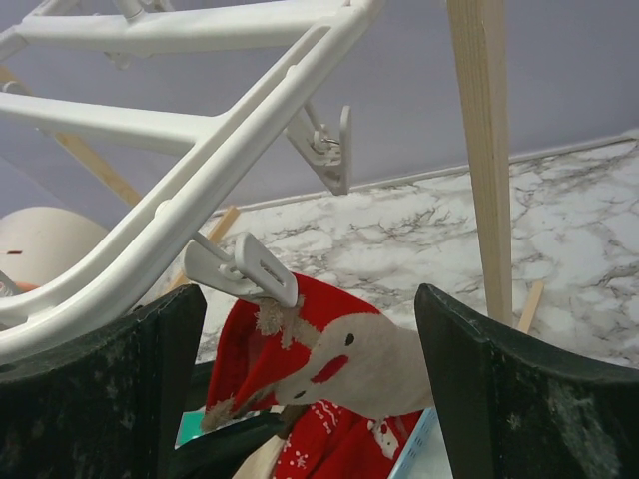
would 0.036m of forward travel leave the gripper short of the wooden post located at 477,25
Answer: Yes.
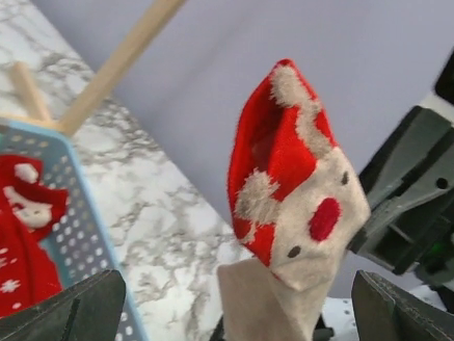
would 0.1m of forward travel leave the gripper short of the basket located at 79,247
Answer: Yes.
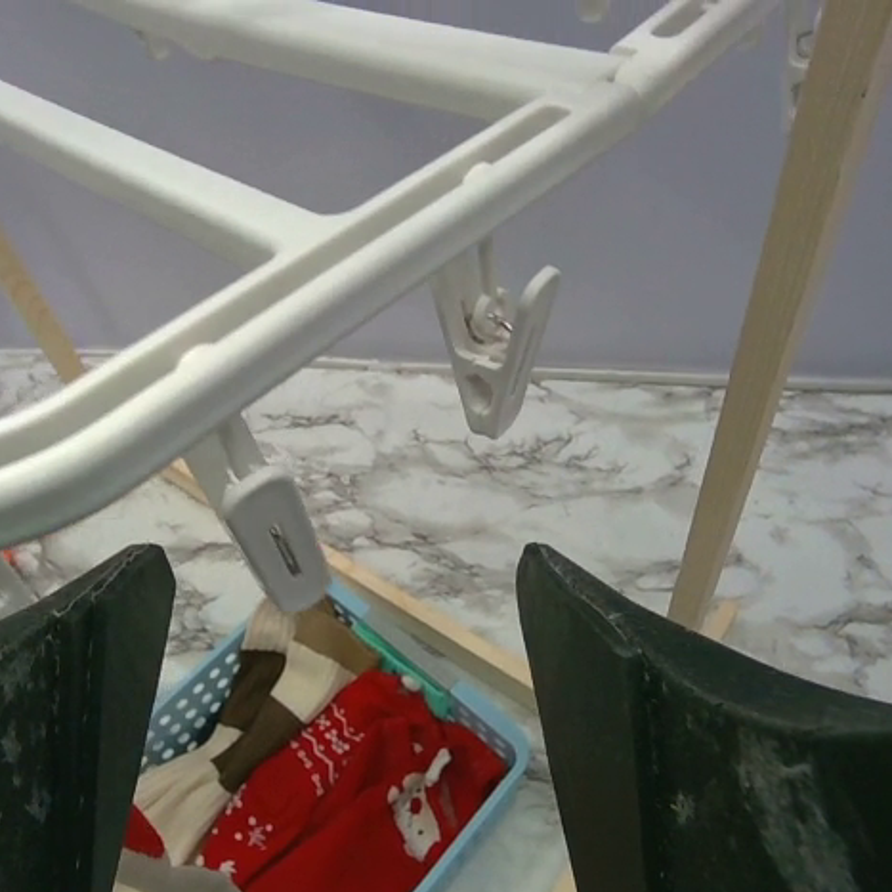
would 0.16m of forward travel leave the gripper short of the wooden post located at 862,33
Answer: No.
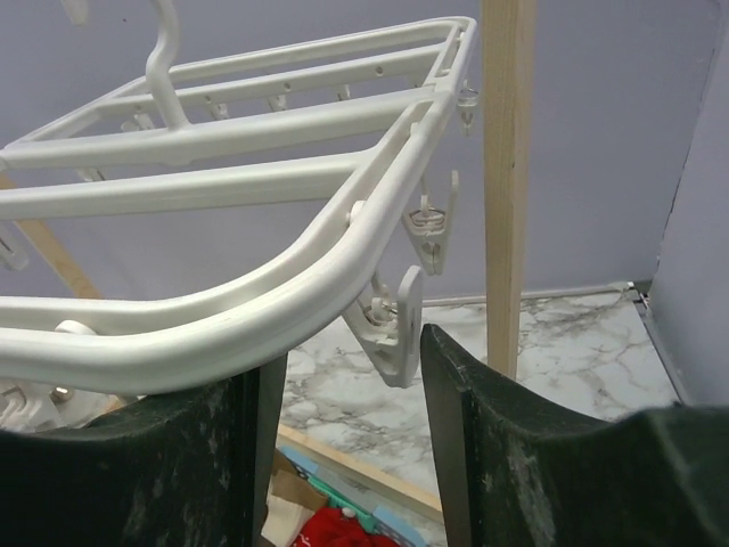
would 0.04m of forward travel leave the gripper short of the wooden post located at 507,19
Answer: Yes.
